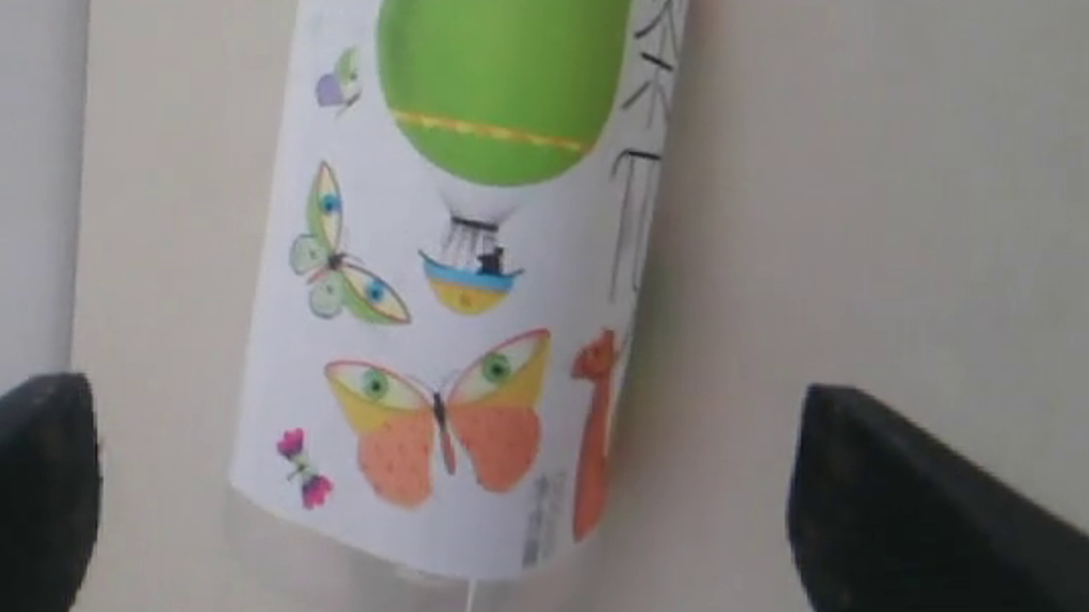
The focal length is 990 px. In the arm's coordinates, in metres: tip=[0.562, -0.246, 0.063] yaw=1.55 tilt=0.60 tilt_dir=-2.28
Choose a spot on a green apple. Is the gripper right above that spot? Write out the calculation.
Green apple: at (491, 153)
Where the gripper would land: (584, 390)
Gap right in the picture ≈ -0.010 m
Gap up in the picture ≈ 0.038 m
Picture right, in the arm's axes = (cos(yaw), sin(yaw)) = (cos(1.55), sin(1.55)) = (0.021, 1.000)
Picture up, in the arm's axes = (-sin(yaw), cos(yaw)) = (-1.000, 0.021)
Move = gap right × picture right + gap up × picture up = -0.010 × (0.021, 1.000) + 0.038 × (-1.000, 0.021) = (-0.038, -0.009) m
Goal = tip + move = (0.562, -0.246) + (-0.038, -0.009) = (0.524, -0.255) m
Distance to move = √((-0.038)² + (-0.009)²) = 0.039 m
Lined up (within 0.02 m)? 0.039 ≥ 0.02, so no
